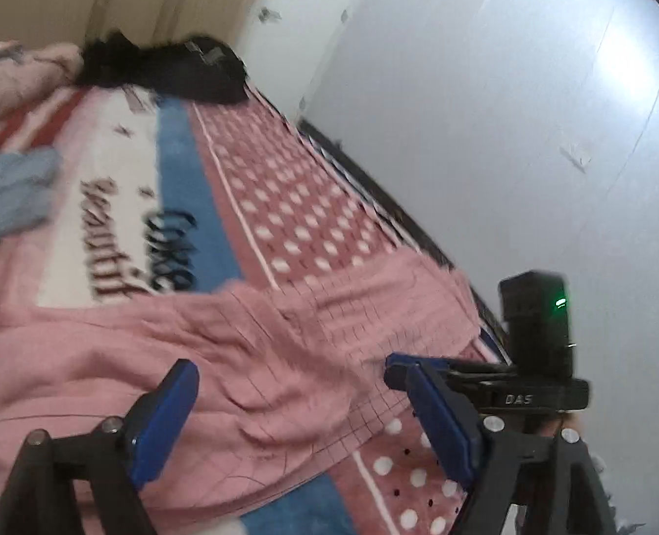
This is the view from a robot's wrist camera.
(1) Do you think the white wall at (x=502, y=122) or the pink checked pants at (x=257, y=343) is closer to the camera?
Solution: pink checked pants
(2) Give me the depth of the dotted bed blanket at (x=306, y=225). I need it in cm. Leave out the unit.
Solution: 43.3
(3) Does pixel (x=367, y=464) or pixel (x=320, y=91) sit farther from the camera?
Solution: pixel (x=320, y=91)
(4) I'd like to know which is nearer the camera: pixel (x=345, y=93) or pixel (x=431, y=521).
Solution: pixel (x=431, y=521)
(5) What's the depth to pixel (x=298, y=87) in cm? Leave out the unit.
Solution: 242.4
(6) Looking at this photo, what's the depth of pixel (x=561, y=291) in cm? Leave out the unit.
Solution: 17.5
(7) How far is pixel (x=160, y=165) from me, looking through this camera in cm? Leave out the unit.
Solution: 40.1
